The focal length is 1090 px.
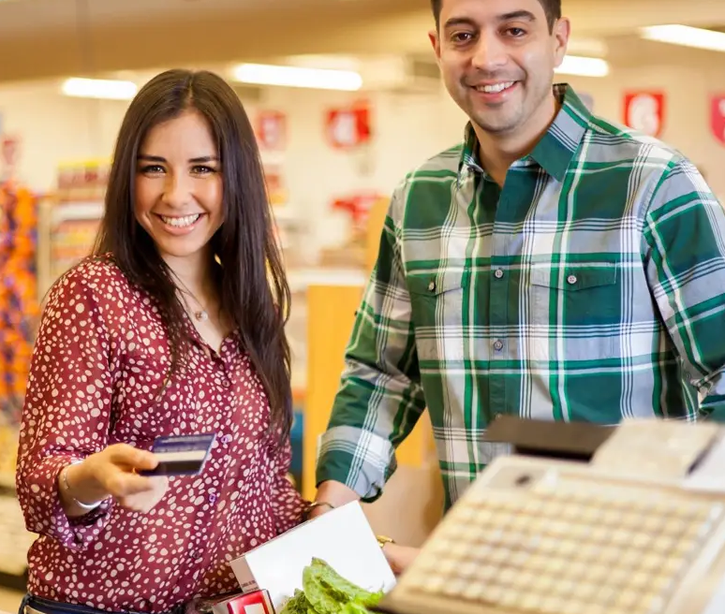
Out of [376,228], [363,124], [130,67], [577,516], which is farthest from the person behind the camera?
[363,124]

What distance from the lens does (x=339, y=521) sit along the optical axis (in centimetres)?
181

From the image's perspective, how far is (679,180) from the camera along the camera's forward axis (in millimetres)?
1938

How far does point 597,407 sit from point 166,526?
810 millimetres

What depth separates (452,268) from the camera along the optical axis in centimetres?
216

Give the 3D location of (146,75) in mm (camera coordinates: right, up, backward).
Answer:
(-1708, 1834, -8638)

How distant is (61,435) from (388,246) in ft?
2.98

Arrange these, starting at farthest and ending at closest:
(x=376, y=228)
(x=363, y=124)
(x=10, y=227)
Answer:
(x=363, y=124)
(x=10, y=227)
(x=376, y=228)

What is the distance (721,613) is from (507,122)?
130 cm

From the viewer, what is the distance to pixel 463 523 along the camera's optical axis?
104 cm

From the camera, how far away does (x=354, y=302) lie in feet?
14.9

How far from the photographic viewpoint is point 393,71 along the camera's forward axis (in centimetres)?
971

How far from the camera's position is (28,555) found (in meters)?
1.89

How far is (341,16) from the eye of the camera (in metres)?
7.95

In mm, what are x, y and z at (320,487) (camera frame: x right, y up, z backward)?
(-86, -374, -2247)

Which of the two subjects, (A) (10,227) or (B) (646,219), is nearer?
(B) (646,219)

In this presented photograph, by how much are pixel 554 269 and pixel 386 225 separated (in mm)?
444

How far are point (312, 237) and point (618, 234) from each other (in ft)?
35.5

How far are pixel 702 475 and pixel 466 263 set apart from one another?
3.88 ft

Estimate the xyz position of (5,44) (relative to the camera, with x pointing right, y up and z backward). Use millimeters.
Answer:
(-2830, 2081, -8658)

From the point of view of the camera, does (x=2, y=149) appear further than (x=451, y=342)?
Yes

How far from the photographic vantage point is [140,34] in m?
8.45

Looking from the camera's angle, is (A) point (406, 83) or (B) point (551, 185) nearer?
(B) point (551, 185)
